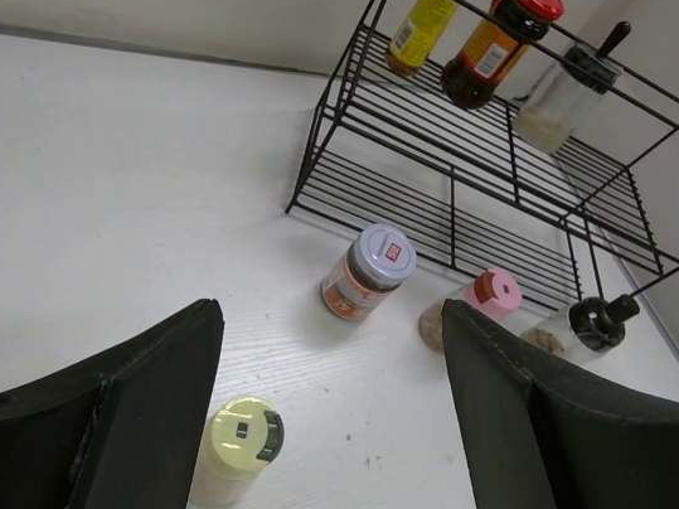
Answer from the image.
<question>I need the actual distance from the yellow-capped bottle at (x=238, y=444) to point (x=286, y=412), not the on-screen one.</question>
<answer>132 millimeters</answer>
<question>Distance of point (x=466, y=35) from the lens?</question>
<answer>792 millimeters</answer>
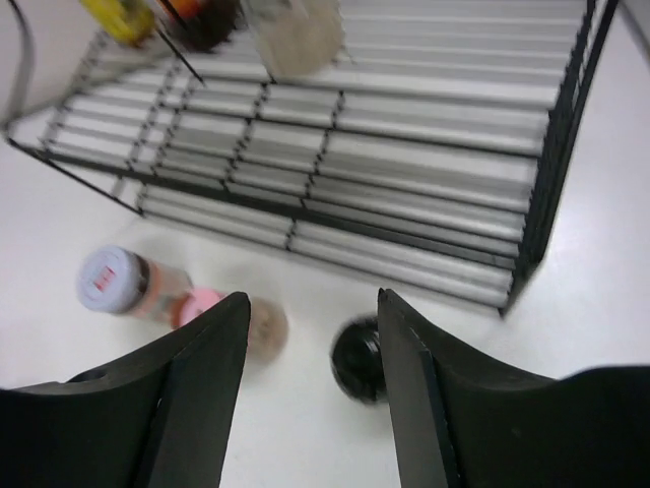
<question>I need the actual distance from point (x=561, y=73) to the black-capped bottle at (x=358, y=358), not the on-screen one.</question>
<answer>335 millimeters</answer>
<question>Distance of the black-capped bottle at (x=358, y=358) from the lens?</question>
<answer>243 millimeters</answer>
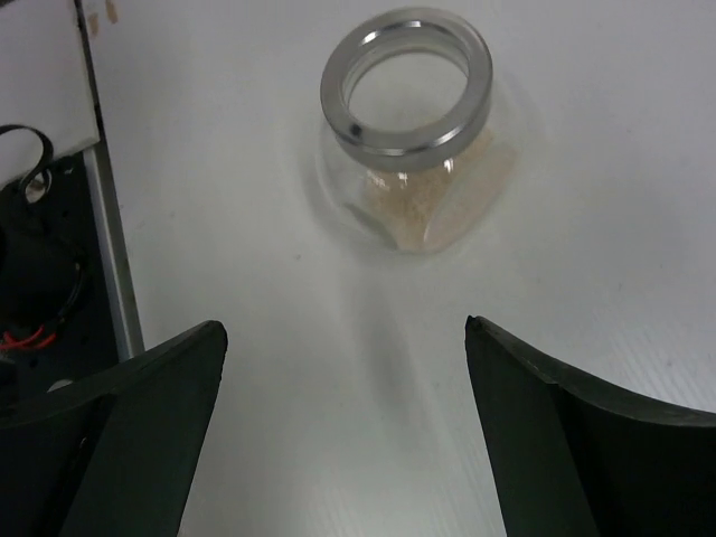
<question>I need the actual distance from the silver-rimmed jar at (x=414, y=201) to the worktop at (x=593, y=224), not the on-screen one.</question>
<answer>100 millimeters</answer>
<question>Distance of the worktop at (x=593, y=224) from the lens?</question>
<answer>242 millimeters</answer>
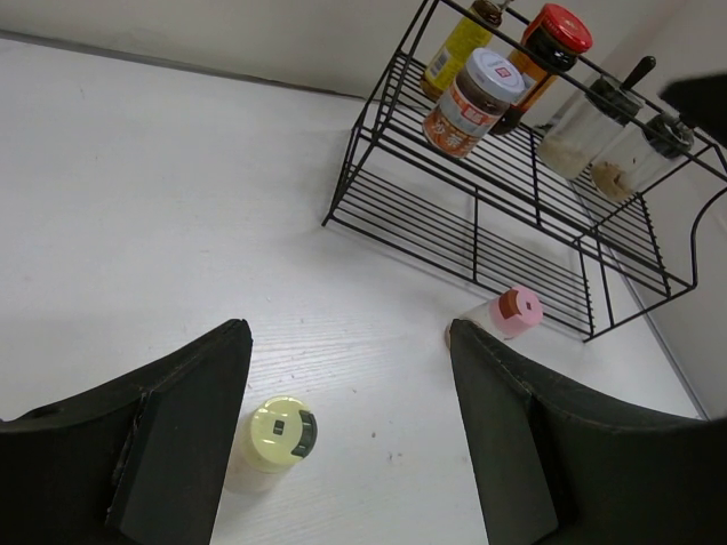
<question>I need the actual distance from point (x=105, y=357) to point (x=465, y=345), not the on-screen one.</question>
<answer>346 millimeters</answer>
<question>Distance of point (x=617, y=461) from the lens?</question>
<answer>52 millimeters</answer>
